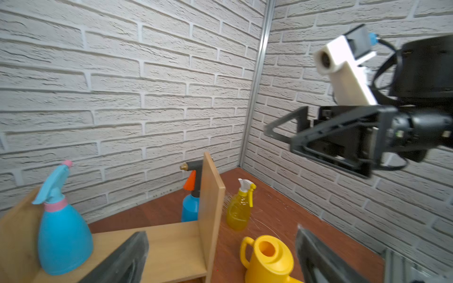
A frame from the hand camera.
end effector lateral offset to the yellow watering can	right by 106 millimetres
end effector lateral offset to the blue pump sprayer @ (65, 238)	left by 309 millimetres
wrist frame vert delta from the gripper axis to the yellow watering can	down by 301 millimetres
